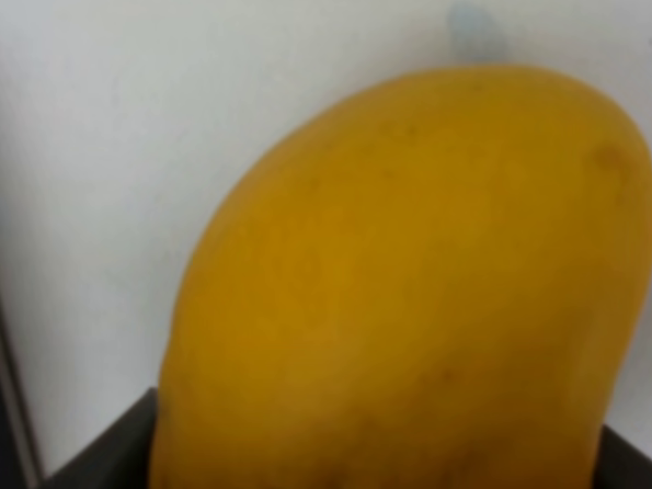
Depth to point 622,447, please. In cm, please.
10.1 cm
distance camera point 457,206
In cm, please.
7.3 cm
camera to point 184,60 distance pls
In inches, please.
4.2 in
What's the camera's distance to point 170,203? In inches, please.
4.5 in
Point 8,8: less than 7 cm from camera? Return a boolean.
false
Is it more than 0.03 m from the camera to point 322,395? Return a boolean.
true
